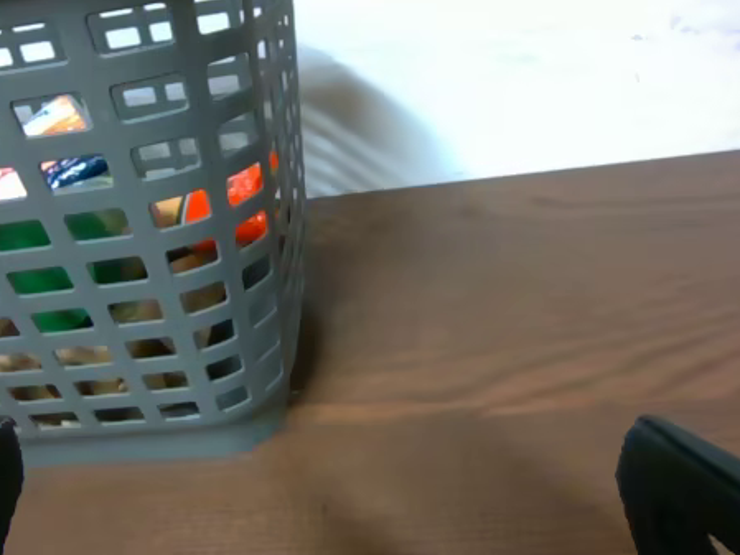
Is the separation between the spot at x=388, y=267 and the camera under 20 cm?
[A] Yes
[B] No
B
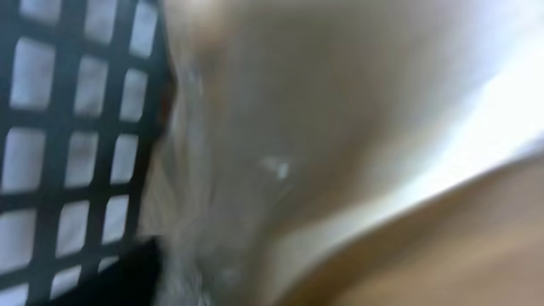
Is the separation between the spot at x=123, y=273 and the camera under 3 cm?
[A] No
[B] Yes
A
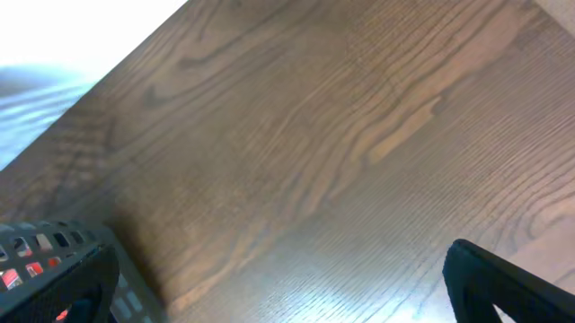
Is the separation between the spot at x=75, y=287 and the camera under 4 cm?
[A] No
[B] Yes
A
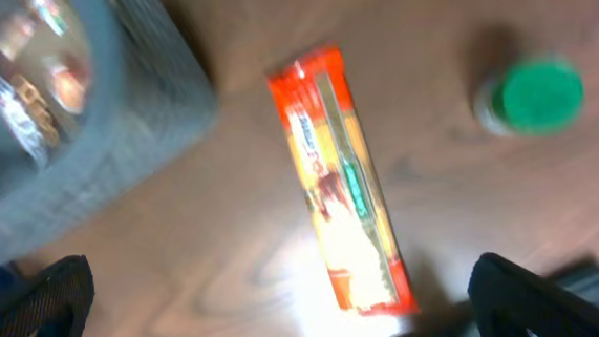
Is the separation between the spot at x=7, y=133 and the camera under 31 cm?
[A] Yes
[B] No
B
